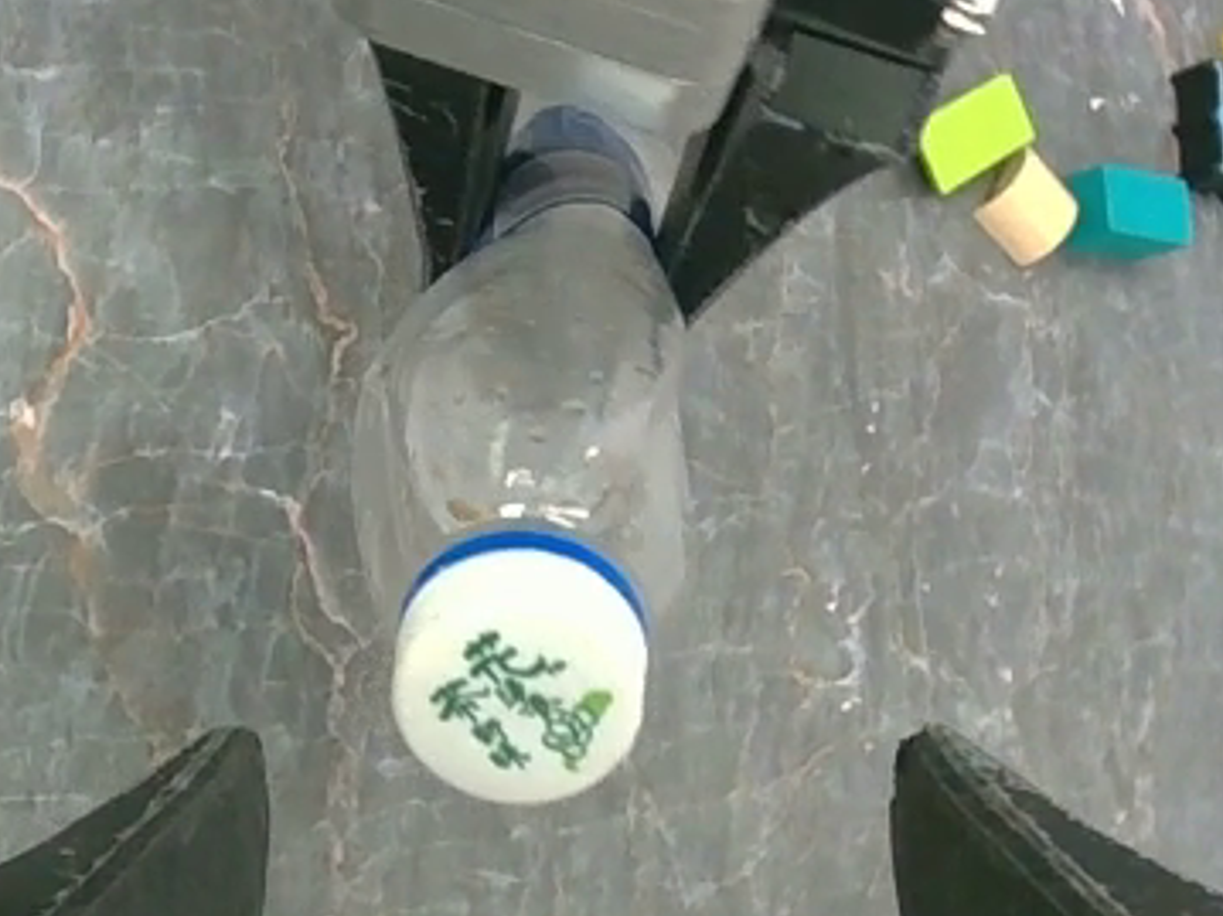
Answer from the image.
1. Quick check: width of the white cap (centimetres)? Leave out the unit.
2.9
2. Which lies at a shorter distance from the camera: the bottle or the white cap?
white cap
